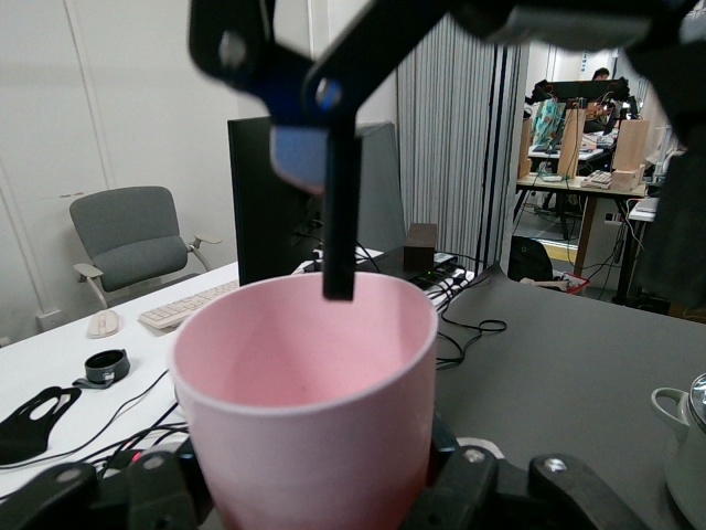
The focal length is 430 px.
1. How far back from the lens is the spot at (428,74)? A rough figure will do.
232 cm
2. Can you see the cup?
yep
